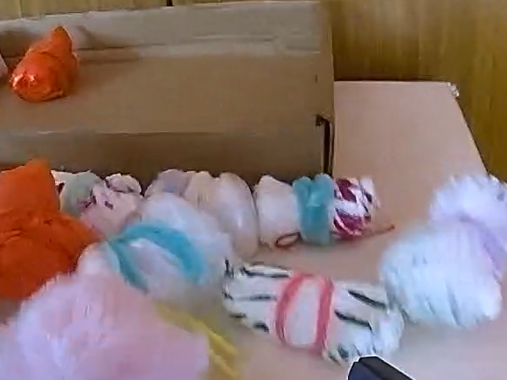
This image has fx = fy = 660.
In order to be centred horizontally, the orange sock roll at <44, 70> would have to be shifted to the right.
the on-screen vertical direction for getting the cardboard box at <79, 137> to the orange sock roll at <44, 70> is up
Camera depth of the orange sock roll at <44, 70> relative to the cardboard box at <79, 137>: farther.
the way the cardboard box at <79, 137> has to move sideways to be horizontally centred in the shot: right.
